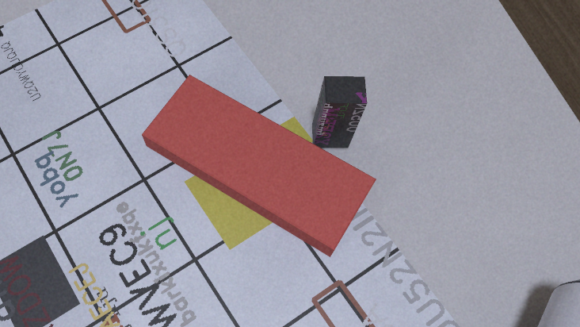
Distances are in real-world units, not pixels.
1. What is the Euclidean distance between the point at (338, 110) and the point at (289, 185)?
1.8 inches
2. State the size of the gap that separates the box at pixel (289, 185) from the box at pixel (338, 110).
0.2 inches
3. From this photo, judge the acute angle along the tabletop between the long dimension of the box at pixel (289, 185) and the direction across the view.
31°
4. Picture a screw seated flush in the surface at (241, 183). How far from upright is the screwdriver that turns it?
0°
